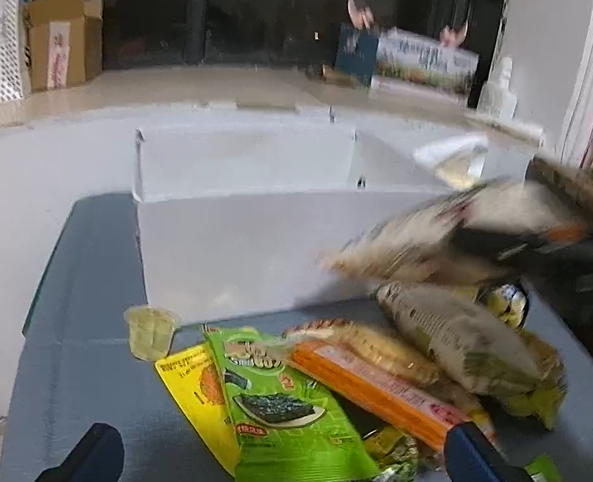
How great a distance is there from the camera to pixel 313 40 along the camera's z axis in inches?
40.13

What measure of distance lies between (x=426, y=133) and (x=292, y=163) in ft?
0.895

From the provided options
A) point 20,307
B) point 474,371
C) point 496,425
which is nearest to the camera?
point 474,371

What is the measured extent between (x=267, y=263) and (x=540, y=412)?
0.841 feet

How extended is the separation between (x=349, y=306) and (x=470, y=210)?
19.1cm

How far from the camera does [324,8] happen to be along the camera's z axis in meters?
0.976

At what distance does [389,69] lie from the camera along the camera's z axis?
33.87 inches

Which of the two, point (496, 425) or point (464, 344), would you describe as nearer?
point (464, 344)

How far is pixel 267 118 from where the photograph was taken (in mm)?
547

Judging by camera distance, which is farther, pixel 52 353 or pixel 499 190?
pixel 52 353

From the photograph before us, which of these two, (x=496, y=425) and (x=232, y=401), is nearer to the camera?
(x=232, y=401)

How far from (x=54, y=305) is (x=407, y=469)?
1.086 feet

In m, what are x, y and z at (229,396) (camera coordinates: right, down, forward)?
(-0.036, 0.082, 0.192)

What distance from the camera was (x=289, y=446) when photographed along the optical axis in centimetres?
17.1

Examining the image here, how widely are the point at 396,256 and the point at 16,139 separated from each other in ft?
1.728

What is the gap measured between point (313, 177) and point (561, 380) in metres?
0.387

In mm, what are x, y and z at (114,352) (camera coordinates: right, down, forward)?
(-148, 86, 282)

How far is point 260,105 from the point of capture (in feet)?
1.770

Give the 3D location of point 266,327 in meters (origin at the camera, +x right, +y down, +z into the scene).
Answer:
(-0.026, 0.075, 0.329)

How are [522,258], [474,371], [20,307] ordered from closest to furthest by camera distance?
[522,258], [474,371], [20,307]

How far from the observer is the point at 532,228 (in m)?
0.170

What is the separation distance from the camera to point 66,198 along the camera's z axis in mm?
510

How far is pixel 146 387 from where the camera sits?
257mm
